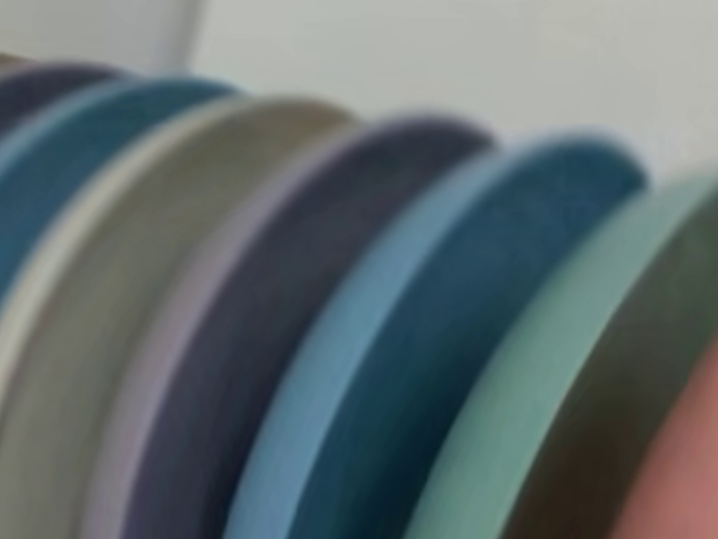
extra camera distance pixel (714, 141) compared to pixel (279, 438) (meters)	0.17
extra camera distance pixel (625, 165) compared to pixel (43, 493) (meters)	0.04
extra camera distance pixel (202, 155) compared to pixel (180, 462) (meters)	0.05
